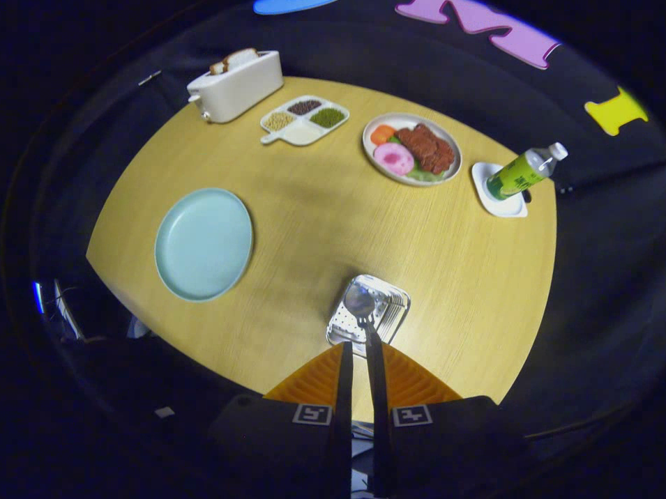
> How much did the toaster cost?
I can't tell its price from the photo.
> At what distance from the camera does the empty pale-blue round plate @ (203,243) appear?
approx. 369 mm
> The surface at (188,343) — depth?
approx. 337 mm
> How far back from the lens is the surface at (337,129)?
approx. 427 mm
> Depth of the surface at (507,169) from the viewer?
approx. 286 mm
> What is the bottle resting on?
The bottle is on a small white dish on the table.
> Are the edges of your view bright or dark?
The edges of the view are mostly dark, while the table in the middle is well lit.
